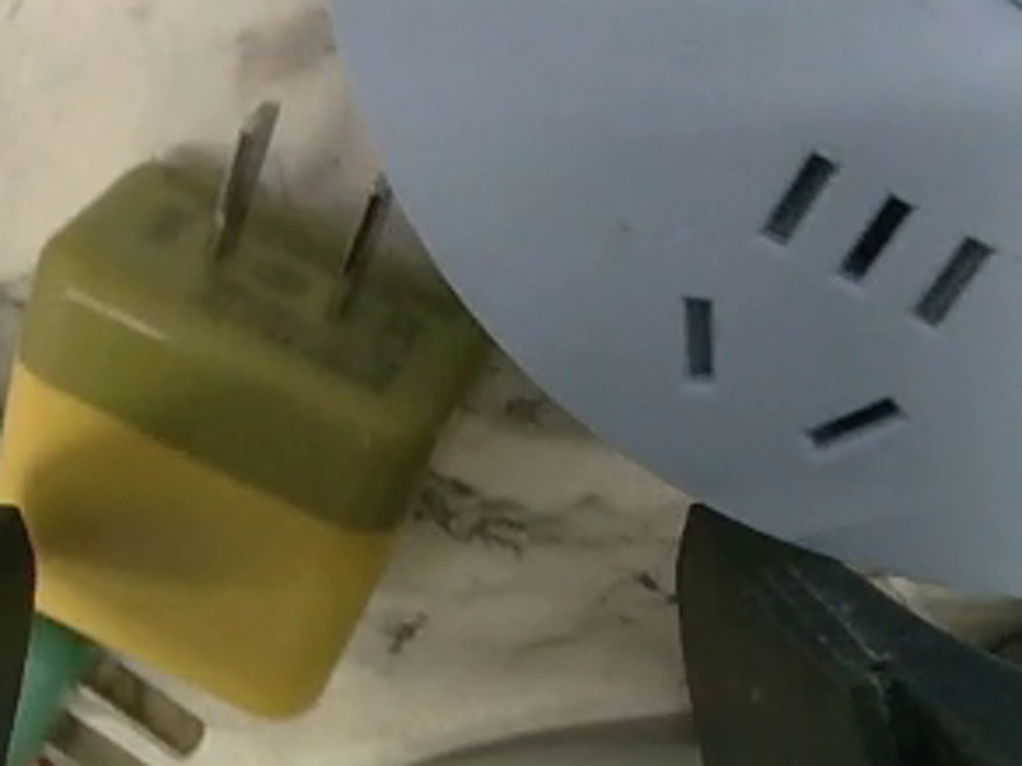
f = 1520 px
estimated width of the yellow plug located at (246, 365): 4.0 cm
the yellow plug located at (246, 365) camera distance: 13.8 cm
